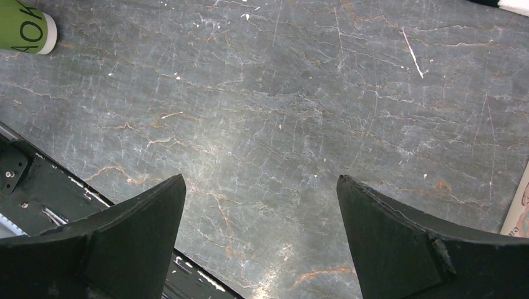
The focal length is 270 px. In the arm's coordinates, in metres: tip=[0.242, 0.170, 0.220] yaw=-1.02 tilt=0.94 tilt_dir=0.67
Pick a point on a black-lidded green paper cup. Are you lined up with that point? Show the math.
Black-lidded green paper cup: pixel (28, 27)
Where the gripper would land if lowered straight down: (287, 169)
Gap right in the image ≈ -0.358 m
Gap up in the image ≈ 0.201 m
Image right, in the arm's axes = (cos(yaw), sin(yaw)) = (cos(-1.02), sin(-1.02)) = (0.523, -0.852)
Image up, in the arm's axes = (-sin(yaw), cos(yaw)) = (0.852, 0.523)
Move = gap right * image right + gap up * image up = -0.358 * (0.523, -0.852) + 0.201 * (0.852, 0.523) = (-0.016, 0.410) m
Target = tip + move = (0.242, 0.170) + (-0.016, 0.410) = (0.226, 0.580) m
Length of the move = sqrt((-0.016)^2 + 0.410^2) = 0.410 m
Lined up (within 0.02 m)? 0.410 >= 0.02, so no
